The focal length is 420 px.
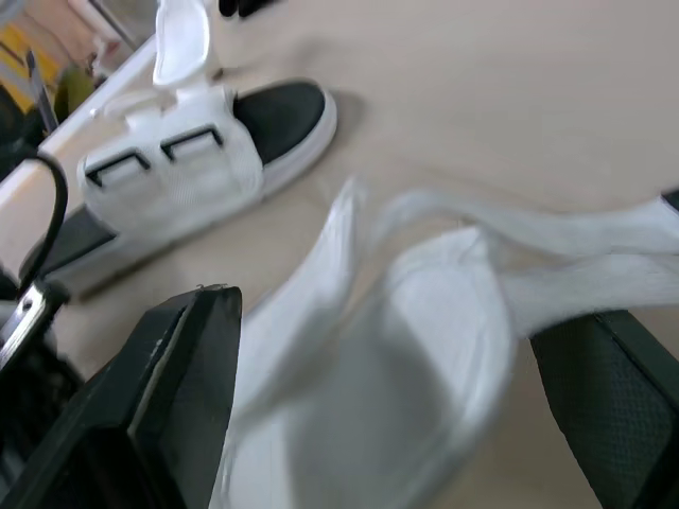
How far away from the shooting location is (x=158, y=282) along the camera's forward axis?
0.260 meters

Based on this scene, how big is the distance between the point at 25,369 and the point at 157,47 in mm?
253

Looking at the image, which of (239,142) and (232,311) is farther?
(239,142)

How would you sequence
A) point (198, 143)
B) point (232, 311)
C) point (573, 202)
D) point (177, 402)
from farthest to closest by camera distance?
point (198, 143) > point (573, 202) > point (232, 311) > point (177, 402)

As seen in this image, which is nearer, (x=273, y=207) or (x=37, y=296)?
(x=37, y=296)

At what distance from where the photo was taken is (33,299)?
169mm

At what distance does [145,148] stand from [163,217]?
48 mm

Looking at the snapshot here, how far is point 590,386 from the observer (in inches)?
2.88

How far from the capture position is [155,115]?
28.2cm

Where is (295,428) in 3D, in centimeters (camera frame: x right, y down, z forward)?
(-1.1, 4.3, 10.5)

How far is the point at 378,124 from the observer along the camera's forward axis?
0.236m

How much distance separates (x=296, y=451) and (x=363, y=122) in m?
0.193

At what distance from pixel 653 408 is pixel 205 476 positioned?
0.071 metres

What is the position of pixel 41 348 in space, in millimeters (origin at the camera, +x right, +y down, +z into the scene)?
(-124, 38, 171)

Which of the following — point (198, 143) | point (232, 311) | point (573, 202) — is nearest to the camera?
point (232, 311)

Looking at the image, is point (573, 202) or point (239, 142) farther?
point (239, 142)

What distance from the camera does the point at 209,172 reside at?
0.237 meters

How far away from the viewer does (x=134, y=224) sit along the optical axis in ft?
0.843

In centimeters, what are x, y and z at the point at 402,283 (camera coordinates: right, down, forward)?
(1.5, 0.6, 10.0)

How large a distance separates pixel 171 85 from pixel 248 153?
0.357 ft

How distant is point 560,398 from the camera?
8.0cm

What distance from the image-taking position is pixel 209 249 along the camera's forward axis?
0.251 meters

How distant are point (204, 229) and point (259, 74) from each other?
0.571 ft
